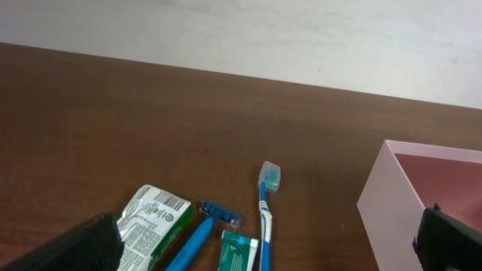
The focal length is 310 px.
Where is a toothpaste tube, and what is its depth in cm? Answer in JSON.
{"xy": [240, 246], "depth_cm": 27.2}
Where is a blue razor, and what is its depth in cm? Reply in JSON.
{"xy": [219, 213], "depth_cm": 30.0}
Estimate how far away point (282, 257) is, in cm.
28.2
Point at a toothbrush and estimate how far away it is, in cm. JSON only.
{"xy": [269, 172], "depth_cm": 36.0}
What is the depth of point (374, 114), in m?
0.571
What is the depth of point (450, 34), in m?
0.595
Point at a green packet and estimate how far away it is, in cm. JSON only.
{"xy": [158, 212], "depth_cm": 26.2}
